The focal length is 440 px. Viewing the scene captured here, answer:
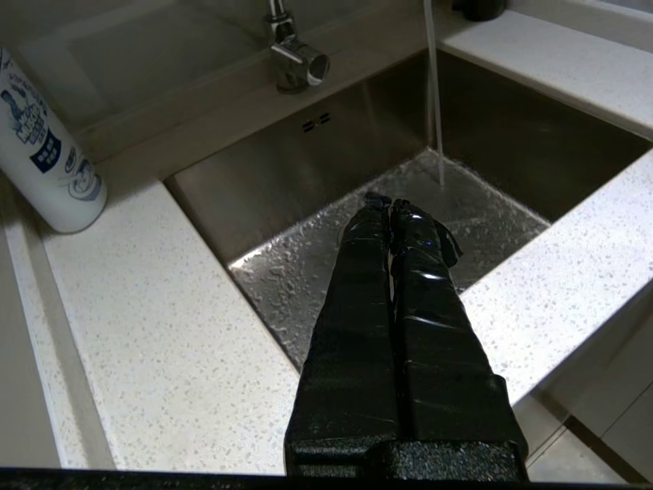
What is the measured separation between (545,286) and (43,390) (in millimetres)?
431

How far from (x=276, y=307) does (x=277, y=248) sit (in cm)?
11.9

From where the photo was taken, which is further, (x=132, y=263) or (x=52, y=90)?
(x=52, y=90)

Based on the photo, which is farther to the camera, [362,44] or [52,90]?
[362,44]

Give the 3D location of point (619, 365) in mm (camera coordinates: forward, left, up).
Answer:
(781, -534, -221)

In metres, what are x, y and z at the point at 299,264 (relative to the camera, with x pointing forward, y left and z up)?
(0.735, 0.044, -0.032)

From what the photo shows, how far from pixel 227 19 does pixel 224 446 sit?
0.572 meters

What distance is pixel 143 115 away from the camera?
64.5 cm

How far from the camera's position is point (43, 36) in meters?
0.543

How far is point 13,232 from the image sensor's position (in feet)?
1.616

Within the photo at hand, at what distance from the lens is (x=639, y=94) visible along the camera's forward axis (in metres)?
0.557

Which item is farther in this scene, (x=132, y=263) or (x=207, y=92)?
(x=207, y=92)

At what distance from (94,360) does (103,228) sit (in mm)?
181

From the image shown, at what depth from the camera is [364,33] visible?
2.563ft

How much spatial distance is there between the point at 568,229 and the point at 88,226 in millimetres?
540

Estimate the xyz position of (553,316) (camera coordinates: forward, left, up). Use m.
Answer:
(0.373, -0.195, -0.062)

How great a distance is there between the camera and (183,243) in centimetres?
49.7

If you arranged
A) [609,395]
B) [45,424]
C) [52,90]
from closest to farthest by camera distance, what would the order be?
1. [45,424]
2. [52,90]
3. [609,395]

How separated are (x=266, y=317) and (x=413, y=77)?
1.543ft

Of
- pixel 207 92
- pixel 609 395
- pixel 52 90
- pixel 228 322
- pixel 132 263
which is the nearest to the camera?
pixel 228 322

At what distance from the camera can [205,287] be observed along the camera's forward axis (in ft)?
1.483

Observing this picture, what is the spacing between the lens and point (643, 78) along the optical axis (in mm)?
577

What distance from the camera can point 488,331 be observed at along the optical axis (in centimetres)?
37.2
